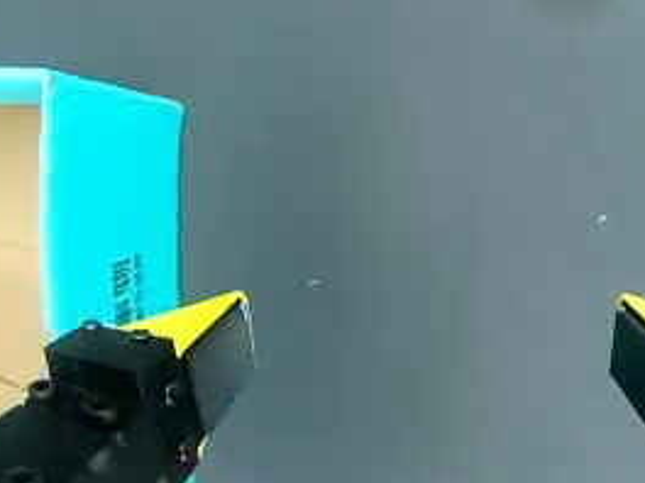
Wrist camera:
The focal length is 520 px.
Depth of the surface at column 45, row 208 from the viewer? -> about 7.3 in
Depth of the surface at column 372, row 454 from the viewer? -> about 13.7 in
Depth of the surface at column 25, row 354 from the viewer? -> about 14.6 in
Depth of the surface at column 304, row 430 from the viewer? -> about 13.7 in
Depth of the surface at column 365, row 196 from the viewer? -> about 12.2 in
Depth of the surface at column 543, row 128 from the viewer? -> about 11.4 in
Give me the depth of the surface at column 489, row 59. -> about 11.2 in
